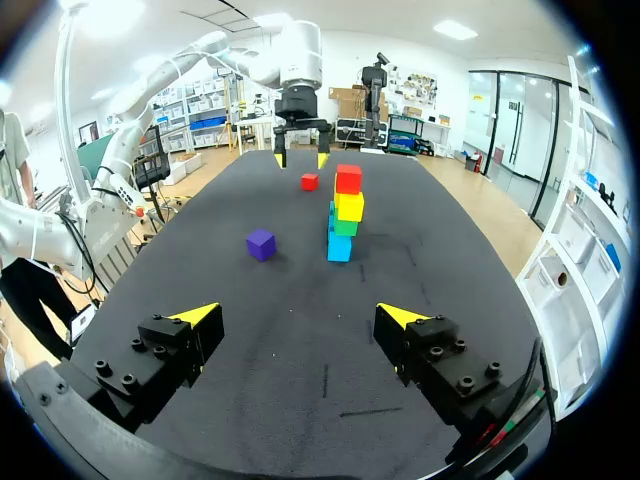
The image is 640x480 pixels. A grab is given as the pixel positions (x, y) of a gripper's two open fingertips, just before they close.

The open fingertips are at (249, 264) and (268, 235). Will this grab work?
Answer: Yes

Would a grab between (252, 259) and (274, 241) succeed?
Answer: Yes

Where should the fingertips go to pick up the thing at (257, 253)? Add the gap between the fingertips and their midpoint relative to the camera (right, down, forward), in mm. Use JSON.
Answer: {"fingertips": [[245, 262], [276, 237]], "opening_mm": 69, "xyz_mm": [-65, 23, 304]}

